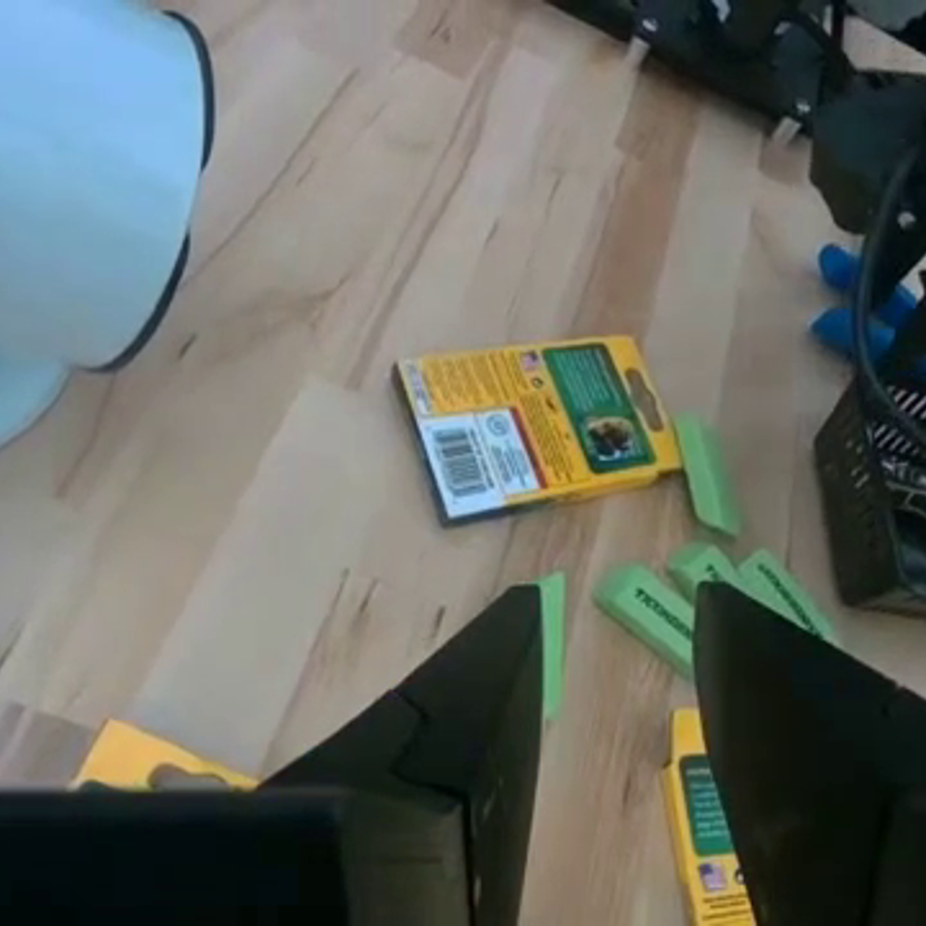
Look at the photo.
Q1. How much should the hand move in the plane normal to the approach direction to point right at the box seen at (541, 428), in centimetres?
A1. left by 1.5 / down by 4.6

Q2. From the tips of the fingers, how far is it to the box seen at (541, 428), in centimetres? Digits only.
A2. 24.0

